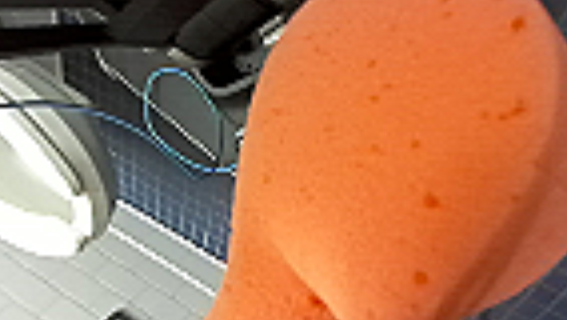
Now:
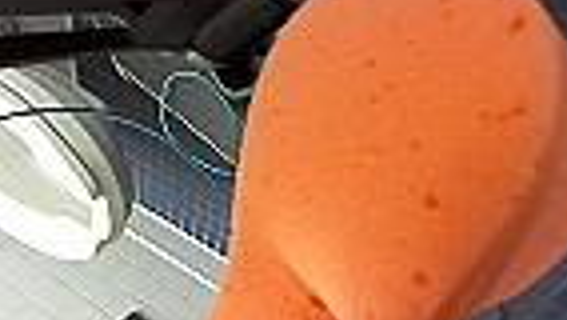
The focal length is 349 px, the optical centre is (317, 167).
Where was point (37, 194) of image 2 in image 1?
[20, 191]
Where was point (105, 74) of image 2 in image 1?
[89, 69]
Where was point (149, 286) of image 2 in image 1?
[136, 285]
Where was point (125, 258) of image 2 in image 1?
[112, 257]
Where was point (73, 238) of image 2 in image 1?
[54, 233]
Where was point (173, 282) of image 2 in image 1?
[161, 281]
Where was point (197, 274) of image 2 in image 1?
[185, 273]
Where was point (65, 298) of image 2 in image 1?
[49, 297]
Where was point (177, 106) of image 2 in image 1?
[161, 102]
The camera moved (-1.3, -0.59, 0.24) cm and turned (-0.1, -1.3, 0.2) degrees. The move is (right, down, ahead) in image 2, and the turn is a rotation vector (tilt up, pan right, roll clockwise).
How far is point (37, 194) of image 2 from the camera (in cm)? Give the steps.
Match in image 1: (20, 191)
Lens distortion: small
With the camera's turn undone = (20, 191) rotated by (0.1, 1.3, -0.2) degrees = (34, 191)
Shift in x = 34 − 37 = -3 px, too small to triangulate
Depth ≈ 78.7 cm
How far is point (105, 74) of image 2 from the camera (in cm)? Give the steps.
Match in image 1: (89, 69)
Lens distortion: small
With the camera's turn undone = (89, 69) rotated by (0.1, 1.3, -0.2) degrees = (100, 71)
Shift in x = 100 − 105 = -5 px, too small to triangulate
Depth ≈ 104.0 cm
